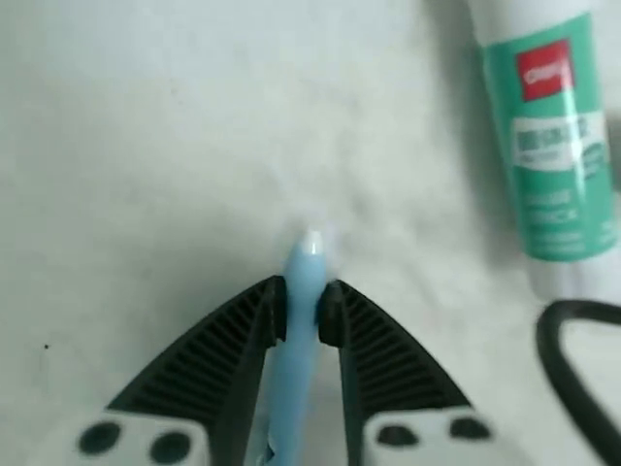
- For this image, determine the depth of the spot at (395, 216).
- approx. 13.8 cm
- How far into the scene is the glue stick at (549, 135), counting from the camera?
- approx. 11.3 cm
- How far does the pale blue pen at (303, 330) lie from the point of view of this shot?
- approx. 13.9 cm
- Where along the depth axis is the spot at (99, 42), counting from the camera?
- approx. 12.4 cm
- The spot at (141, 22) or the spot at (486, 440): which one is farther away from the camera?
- the spot at (141, 22)
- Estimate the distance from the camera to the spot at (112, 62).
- approx. 12.6 cm
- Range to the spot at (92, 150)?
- approx. 13.1 cm
